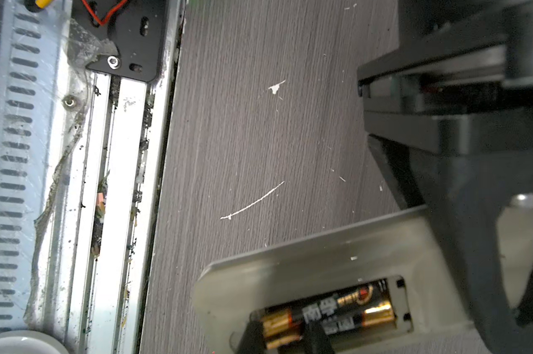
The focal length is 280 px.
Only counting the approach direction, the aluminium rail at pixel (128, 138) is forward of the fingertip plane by 19.4 cm.
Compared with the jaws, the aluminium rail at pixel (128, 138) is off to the left.
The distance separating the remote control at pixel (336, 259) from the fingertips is 3.0 cm.
